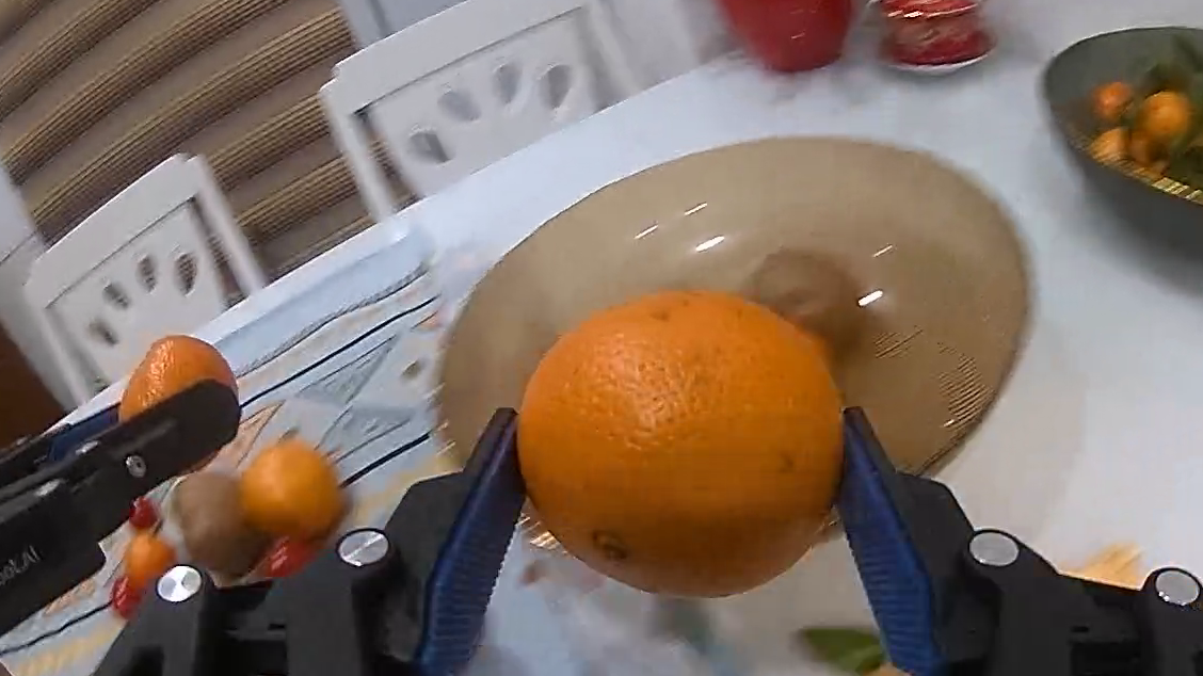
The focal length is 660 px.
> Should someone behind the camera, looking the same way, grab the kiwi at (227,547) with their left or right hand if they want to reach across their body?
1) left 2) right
2)
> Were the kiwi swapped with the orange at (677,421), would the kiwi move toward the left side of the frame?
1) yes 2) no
2)
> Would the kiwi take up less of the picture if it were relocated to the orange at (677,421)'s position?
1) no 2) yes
1)
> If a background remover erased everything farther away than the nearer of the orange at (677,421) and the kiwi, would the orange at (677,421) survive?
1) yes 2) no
1)
